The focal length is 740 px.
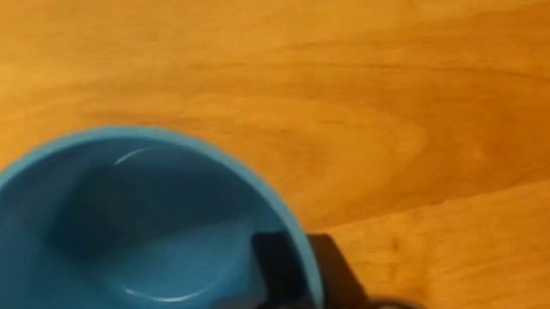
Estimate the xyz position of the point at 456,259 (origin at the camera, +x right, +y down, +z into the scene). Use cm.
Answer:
(7.6, 4.5, 33.0)

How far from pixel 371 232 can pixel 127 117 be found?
112 mm

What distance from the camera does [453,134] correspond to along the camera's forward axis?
1.084ft

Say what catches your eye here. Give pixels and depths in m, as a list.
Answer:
- blue cup (122, 223): 0.224 m

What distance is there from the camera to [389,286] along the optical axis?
12.60 inches

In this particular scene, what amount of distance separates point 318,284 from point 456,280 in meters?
0.198

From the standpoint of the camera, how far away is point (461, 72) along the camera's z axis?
33.2 centimetres

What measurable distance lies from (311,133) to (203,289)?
0.102m

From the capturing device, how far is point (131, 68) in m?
0.285

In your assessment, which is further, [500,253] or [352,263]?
[500,253]

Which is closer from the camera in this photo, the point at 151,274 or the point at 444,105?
the point at 151,274

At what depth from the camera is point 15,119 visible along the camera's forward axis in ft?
0.886

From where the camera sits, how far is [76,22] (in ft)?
0.914

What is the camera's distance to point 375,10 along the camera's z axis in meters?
0.319

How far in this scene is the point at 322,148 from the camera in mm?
311

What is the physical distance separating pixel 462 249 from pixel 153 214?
0.159m

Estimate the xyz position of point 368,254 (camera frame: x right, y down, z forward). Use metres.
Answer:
(0.038, 0.042, 0.317)
